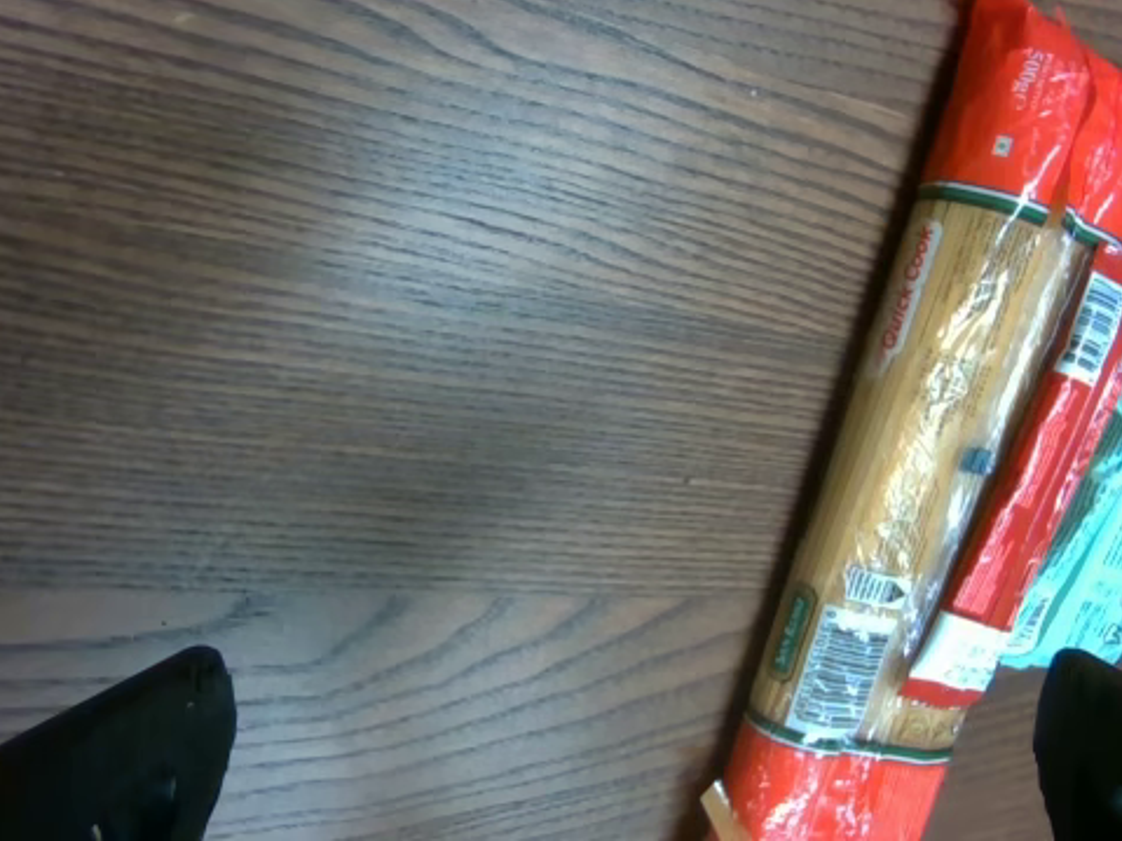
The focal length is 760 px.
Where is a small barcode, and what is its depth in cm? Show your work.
Location: (1097, 324)
Edges: (1076, 377), (1112, 281)
Span in the image = sqrt((1112 - 1076)^2 + (377 - 281)^2) = 103 px
Physical span: about 3.2 cm
Depth = focal length * physical span / span in the image = 760 * 3.2 / 103 = 23.6 cm
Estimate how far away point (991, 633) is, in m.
0.251
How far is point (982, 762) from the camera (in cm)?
33.0
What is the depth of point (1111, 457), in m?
0.276
